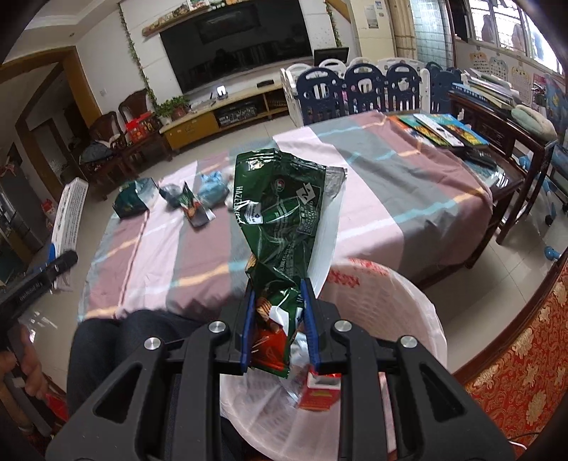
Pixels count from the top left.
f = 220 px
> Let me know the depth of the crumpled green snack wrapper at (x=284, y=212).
Its depth is about 120 millimetres.
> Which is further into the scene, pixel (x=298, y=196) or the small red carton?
I think the small red carton.
